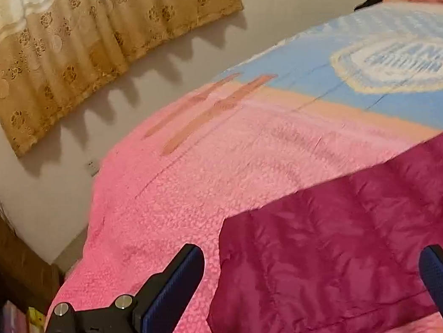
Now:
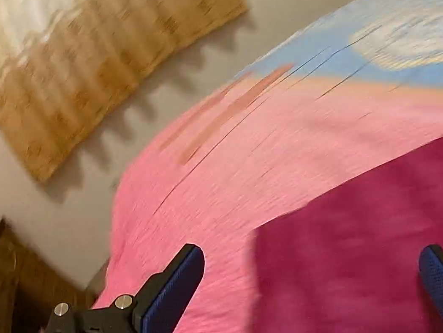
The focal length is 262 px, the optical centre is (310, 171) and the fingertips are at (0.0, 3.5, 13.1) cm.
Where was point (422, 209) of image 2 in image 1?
[361, 218]
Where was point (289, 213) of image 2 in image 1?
[252, 210]
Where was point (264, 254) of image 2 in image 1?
[230, 239]
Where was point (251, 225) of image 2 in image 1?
[219, 216]
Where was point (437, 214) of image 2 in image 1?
[373, 224]
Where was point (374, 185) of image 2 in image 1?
[325, 194]
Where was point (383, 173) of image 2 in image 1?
[334, 186]
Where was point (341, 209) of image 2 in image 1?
[295, 211]
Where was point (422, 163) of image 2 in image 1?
[368, 181]
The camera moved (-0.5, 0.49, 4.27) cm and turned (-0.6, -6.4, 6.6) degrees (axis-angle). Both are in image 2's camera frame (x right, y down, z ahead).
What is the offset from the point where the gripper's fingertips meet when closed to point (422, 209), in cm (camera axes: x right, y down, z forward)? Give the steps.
In image 1: (361, 218)
Lens distortion: too large to triangulate
Estimated depth ≈ 14.6 cm
Right of the camera ≈ 6.7 cm
Down from the camera ≈ 2.3 cm
Offset = (right, down, depth) − fingertips = (6.7, 2.3, 14.6) − (0.0, 3.5, 13.1) = (6.7, -1.2, 1.5) cm
Would closing now pinch that exact spot? no
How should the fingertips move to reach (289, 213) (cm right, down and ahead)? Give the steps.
In image 1: (252, 210)
Lens distortion: small
With the camera's turn undone = (252, 210) rotated by (0.6, 6.4, -6.6) degrees = (287, 211)
Disparity in x = 287 − 289 = -2 px, too small to triangulate
Estimated depth ≈ 19.5 cm
Right of the camera = (x − centre x) × depth / focal length = (289 − 310) × 19.5 / 262 = -1.6 cm
Down from the camera = (y − centre y) × depth / focal length = (213 − 171) × 19.5 / 262 = 3.1 cm
Offset = (right, down, depth) − fingertips = (-1.6, 3.1, 19.5) − (0.0, 3.5, 13.1) = (-1.6, -0.4, 6.4) cm
Would closing now pinch that exact spot? no
